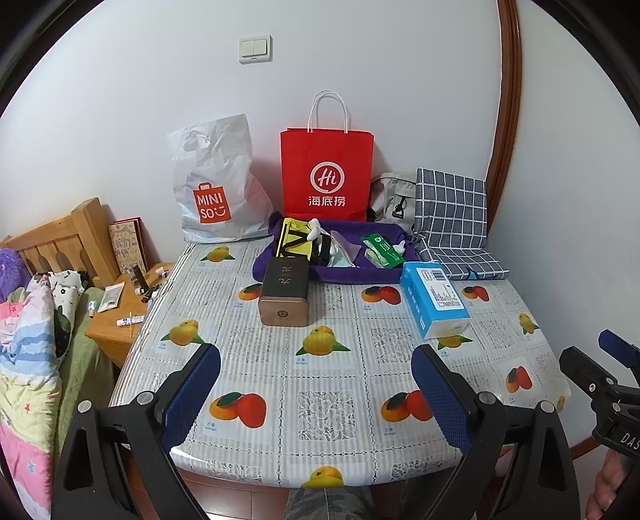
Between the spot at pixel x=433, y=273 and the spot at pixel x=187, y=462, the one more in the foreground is the spot at pixel x=187, y=462.
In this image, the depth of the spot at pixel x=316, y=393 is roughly 328 mm.
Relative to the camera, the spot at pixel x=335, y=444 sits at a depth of 269 mm.
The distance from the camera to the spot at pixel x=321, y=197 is 614 mm.
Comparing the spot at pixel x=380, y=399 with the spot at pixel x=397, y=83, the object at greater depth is the spot at pixel x=397, y=83.
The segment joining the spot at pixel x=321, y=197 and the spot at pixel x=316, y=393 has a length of 472 mm.
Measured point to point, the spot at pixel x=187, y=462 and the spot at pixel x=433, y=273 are 536 mm apart.
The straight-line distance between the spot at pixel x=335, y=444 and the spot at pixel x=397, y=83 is 829 mm.
